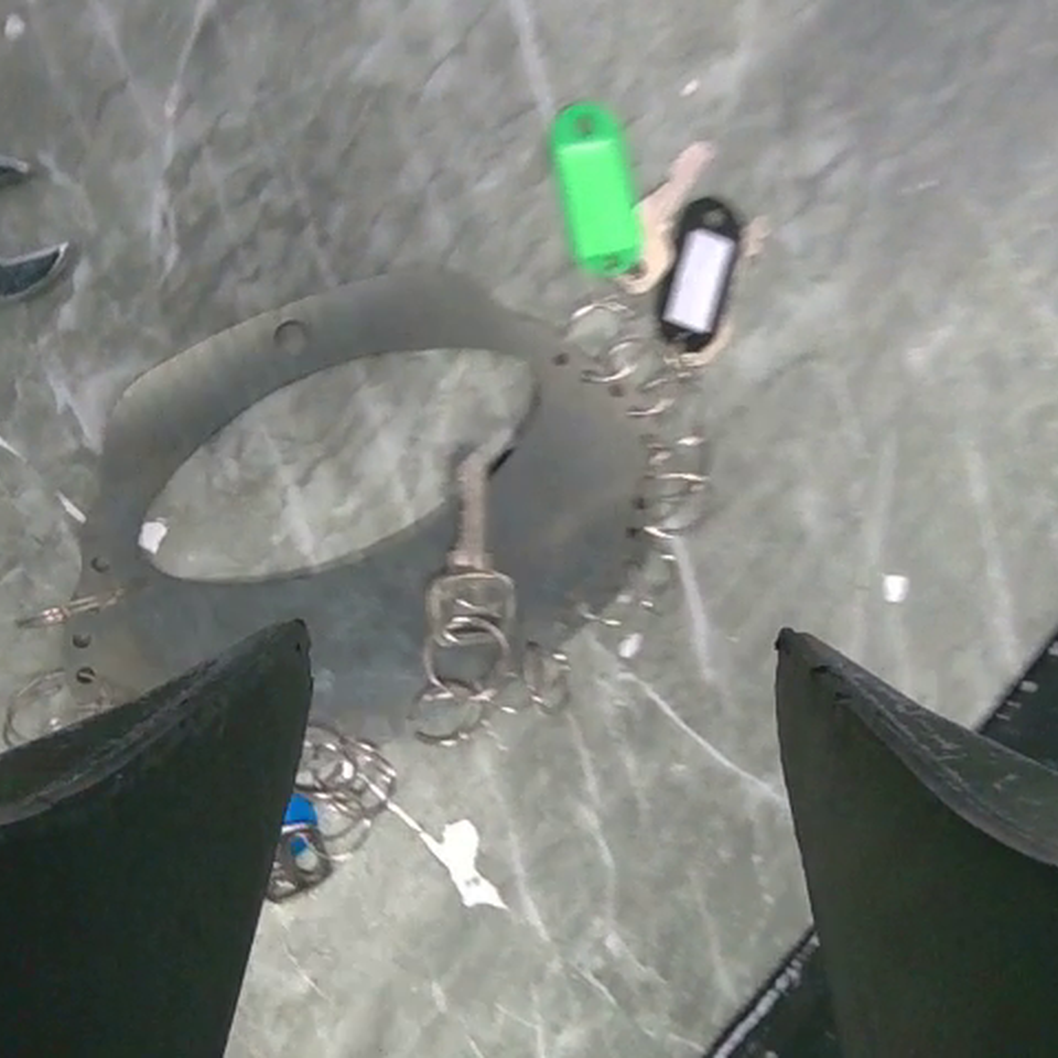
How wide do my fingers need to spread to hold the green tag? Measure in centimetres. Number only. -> 2.1
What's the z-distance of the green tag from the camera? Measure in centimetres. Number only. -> 27.5
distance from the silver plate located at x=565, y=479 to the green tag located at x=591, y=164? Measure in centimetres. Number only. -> 9.1
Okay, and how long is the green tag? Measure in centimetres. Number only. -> 4.9
